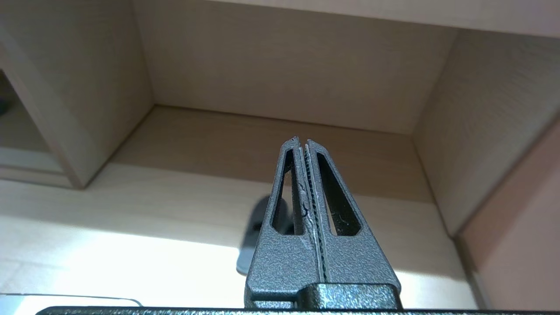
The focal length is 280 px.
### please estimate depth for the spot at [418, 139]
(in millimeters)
About 1161 millimeters.

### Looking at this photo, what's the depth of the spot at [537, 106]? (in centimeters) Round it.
About 60 centimeters.

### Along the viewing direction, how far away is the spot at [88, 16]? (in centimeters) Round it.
About 82 centimeters.

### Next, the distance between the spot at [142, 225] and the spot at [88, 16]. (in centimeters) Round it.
About 64 centimeters.

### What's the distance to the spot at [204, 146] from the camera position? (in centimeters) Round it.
About 110 centimeters.

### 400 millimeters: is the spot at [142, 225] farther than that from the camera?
Yes.

